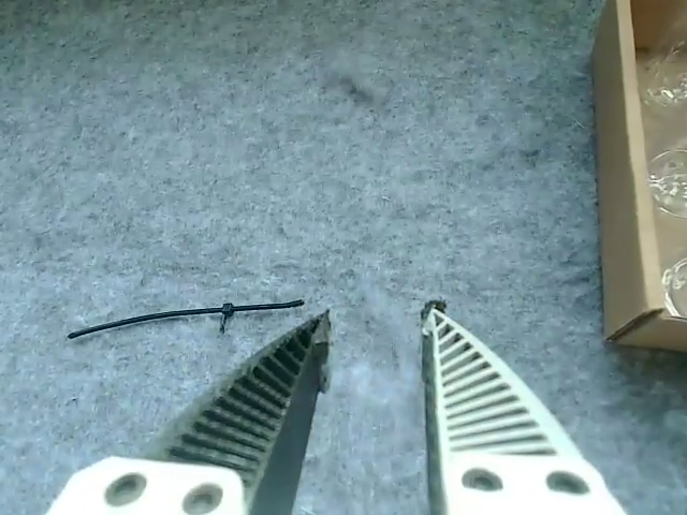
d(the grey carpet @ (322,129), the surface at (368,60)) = 0.049 m
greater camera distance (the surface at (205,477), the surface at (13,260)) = the surface at (13,260)
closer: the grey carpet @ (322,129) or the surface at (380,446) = the surface at (380,446)
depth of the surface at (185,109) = 0.269 m
